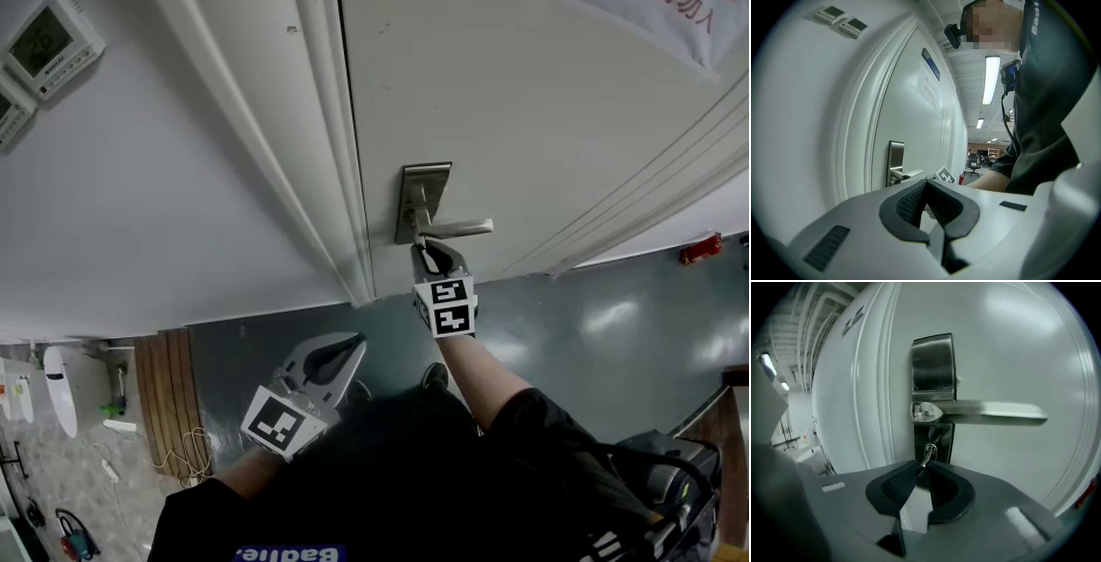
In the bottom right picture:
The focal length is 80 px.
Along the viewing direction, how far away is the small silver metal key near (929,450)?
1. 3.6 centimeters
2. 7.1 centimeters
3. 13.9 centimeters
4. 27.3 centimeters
3
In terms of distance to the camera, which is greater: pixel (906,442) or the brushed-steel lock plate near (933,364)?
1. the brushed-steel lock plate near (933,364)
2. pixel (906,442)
2
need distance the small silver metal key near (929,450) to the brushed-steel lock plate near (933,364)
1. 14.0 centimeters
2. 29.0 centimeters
1
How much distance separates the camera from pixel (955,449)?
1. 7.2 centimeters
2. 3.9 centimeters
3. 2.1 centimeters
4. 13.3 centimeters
4
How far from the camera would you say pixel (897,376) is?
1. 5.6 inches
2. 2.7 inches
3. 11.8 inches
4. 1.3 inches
1
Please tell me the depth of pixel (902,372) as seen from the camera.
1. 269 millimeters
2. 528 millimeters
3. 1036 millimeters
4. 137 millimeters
4
